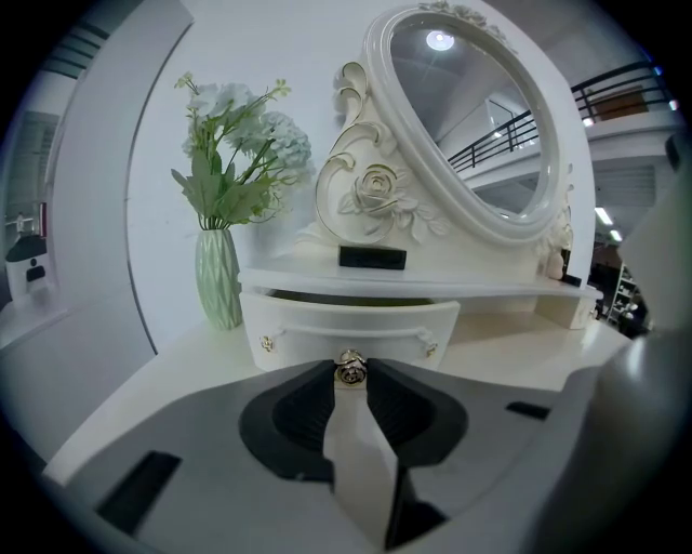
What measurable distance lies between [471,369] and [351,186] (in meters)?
0.274

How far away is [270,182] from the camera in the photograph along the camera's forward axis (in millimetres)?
154

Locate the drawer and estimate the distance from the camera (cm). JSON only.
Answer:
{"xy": [347, 324], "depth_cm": 10.7}

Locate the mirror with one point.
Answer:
(476, 118)

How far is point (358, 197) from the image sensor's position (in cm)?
20.5

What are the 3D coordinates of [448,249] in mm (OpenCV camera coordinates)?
(162, -47, 238)

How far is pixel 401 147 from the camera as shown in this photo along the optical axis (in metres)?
0.191

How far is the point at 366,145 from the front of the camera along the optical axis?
0.197 meters

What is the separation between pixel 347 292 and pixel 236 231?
11.18 inches

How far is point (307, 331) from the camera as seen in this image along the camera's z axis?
0.357 feet

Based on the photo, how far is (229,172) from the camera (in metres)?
0.151

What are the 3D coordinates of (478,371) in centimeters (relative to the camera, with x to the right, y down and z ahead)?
(14.4, 10.3, 13.6)

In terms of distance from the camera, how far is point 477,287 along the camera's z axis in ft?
0.387

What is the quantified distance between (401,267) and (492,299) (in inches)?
9.73

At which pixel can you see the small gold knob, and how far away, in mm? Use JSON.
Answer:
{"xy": [349, 368], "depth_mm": 100}

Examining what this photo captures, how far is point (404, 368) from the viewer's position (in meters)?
0.084

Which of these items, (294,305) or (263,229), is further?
(263,229)

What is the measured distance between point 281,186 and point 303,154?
5.6 centimetres

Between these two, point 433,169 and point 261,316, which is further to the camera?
point 433,169
